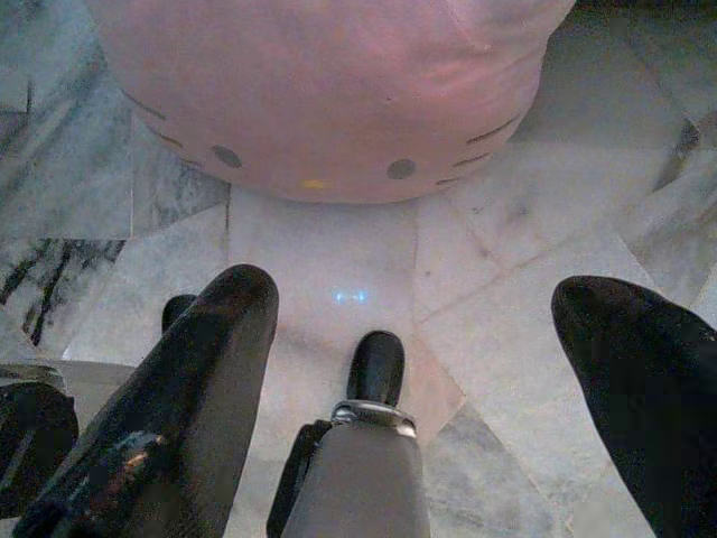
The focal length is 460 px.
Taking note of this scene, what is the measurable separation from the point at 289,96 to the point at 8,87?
58.1 centimetres

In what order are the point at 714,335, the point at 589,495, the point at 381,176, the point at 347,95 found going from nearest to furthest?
the point at 714,335 < the point at 347,95 < the point at 381,176 < the point at 589,495

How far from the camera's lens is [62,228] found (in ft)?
2.163

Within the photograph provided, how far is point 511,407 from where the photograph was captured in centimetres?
60.7

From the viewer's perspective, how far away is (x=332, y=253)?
2.069 ft

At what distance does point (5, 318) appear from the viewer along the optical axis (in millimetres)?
660

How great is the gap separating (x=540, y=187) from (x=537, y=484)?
40.1cm

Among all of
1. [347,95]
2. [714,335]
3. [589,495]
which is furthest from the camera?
[589,495]

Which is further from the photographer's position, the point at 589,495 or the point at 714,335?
the point at 589,495

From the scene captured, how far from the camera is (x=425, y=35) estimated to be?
30.8 centimetres

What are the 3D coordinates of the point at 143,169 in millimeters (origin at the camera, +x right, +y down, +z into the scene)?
(-314, -138, 657)

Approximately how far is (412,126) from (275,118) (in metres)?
0.115

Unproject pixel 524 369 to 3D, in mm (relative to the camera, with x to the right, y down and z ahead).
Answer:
(223, 142, 609)

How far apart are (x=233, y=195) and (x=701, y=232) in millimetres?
647

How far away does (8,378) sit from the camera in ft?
1.020

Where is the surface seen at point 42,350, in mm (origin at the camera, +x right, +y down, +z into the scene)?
(-460, 125, 652)

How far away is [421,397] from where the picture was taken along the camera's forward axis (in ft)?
2.029

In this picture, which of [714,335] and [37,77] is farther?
[37,77]

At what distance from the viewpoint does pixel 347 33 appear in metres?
0.307

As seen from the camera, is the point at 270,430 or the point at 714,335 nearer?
the point at 714,335

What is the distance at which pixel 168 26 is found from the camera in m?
0.325

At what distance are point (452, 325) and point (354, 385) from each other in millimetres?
155

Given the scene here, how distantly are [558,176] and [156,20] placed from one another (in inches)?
20.55
